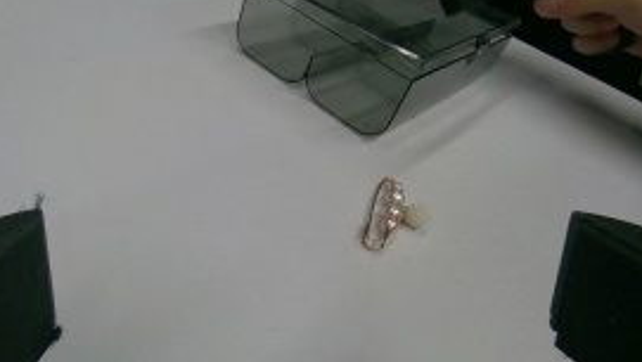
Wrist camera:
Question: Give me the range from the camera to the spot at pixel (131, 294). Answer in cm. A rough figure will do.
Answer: 17 centimeters

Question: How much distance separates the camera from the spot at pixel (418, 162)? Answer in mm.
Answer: 311 millimeters

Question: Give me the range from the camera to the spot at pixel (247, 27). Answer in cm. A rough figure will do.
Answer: 33 centimeters

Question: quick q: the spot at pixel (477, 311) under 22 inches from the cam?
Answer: yes

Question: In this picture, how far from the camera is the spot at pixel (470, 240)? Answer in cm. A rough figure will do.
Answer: 27 centimeters

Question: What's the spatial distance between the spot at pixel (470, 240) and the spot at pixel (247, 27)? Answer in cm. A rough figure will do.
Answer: 19 centimeters

